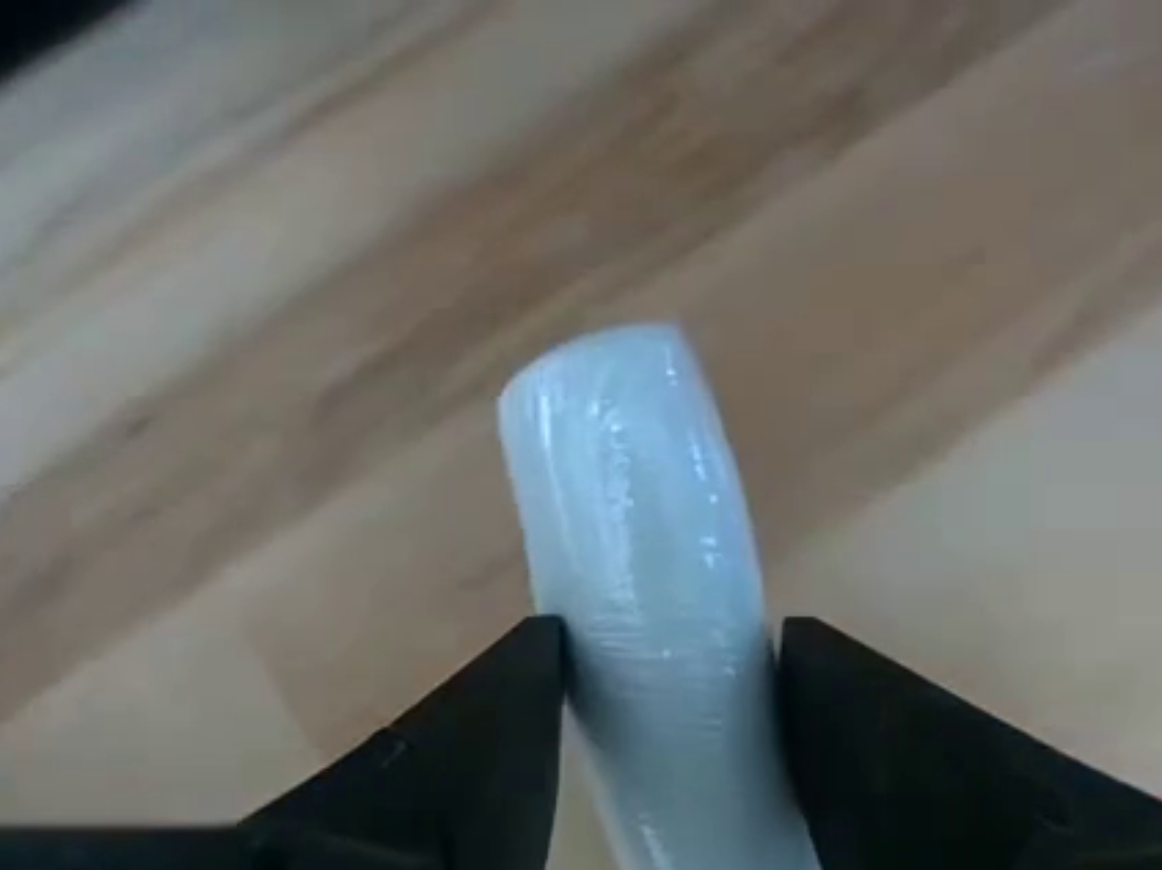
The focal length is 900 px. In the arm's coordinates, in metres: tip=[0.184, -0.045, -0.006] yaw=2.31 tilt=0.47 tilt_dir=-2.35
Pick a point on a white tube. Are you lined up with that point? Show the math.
White tube: at (640, 510)
Spot straight below the gripper: (678, 658)
Error right in the picture ≈ -0.004 m
Error up in the picture ≈ 0.018 m
Picture right, in the arm's axes = (cos(yaw), sin(yaw)) = (cos(2.31), sin(2.31)) = (-0.674, 0.739)
Picture up, in the arm's axes = (-sin(yaw), cos(yaw)) = (-0.739, -0.674)
Move = error right × picture right + error up × picture up = -0.004 × (-0.674, 0.739) + 0.018 × (-0.739, -0.674) = (-0.011, -0.015) m
New position = tip + move = (0.184, -0.045) + (-0.011, -0.015) = (0.173, -0.060) m
Distance to move = √((-0.011)² + (-0.015)²) = 0.019 m
Lined up (within 0.02 m)? 0.019 < 0.02, so yes
